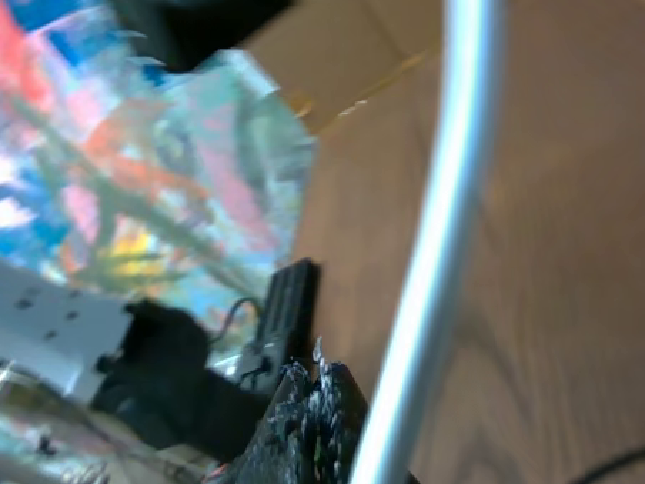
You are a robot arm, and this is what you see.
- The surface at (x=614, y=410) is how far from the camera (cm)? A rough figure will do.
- 25cm
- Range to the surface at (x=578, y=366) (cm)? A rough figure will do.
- 28cm
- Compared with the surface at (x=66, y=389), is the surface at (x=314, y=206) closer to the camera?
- no
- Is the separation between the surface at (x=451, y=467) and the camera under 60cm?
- yes
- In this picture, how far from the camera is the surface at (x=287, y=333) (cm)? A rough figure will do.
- 46cm
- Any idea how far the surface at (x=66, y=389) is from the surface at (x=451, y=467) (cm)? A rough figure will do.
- 25cm
